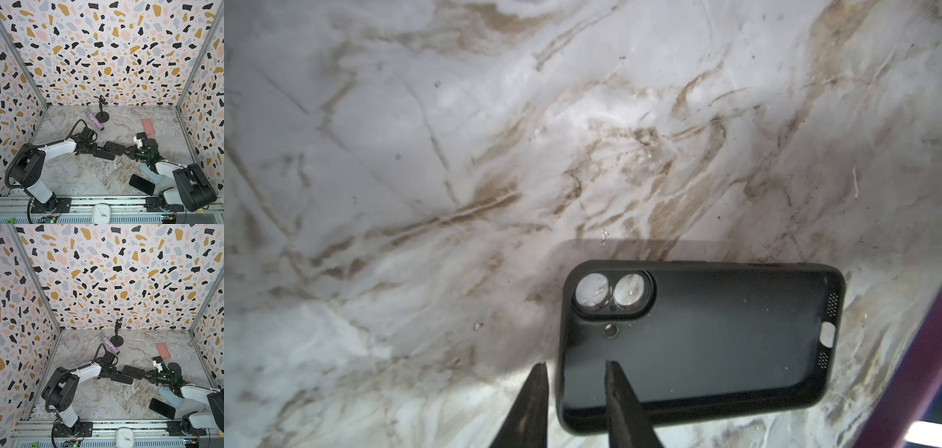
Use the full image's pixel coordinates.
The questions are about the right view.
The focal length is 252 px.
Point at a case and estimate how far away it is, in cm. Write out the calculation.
Location: (709, 349)
Edges: (699, 421), (701, 262)
Size in the image = sqrt((701 - 699)^2 + (421 - 262)^2) = 159 px
True size: about 7.8 cm
Distance = focal length * true size / size in the image = 252 * 7.8 / 159 = 12.4 cm
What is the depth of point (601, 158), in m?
0.109
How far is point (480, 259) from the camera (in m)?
0.103
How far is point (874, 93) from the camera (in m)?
0.133
